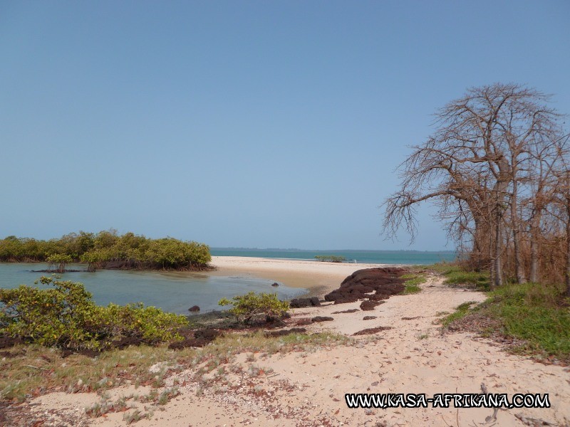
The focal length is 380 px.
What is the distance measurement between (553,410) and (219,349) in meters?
5.58

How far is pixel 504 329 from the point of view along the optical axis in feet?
22.6

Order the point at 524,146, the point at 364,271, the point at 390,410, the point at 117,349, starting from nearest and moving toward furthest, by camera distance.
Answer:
the point at 390,410, the point at 117,349, the point at 524,146, the point at 364,271

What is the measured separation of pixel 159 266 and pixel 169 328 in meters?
33.0

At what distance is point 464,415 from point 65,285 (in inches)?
340

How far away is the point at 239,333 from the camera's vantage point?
10.2 m

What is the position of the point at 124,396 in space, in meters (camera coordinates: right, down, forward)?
(-2.37, 2.71, 5.57)

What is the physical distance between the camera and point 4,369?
6699 millimetres

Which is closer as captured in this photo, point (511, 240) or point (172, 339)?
point (172, 339)

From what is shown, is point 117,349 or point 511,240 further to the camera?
point 511,240

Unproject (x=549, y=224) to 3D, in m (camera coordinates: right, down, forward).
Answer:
(8.94, 0.37, 12.73)

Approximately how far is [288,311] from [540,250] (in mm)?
9007

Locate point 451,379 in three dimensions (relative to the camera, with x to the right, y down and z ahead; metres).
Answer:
(2.26, 2.26, 5.13)

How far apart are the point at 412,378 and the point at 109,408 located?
428 centimetres

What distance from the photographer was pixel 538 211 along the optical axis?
1227 centimetres

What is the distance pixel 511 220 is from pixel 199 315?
38.8ft

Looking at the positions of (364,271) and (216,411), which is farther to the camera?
(364,271)

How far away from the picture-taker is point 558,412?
4.13 meters

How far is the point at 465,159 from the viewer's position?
1395cm

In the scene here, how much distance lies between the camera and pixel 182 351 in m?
7.91

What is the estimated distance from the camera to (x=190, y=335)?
9.98m

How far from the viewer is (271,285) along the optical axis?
27.1 m

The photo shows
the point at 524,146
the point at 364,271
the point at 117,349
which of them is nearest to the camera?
the point at 117,349
